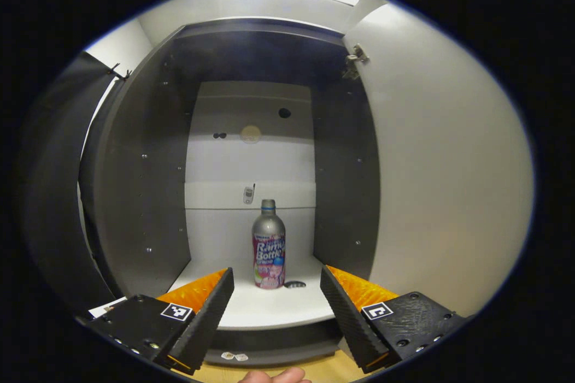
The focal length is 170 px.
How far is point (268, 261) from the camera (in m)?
0.29
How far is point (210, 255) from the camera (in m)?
0.40
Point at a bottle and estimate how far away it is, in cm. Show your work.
Position in the image: (269, 227)
Edges: (253, 243), (285, 243)
Apparent size = 285 - 253 = 32 px
Physical size: about 5.6 cm
Distance = focal length * physical size / apparent size = 170 * 5.6 / 32 = 29.7 cm
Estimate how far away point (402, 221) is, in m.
0.17
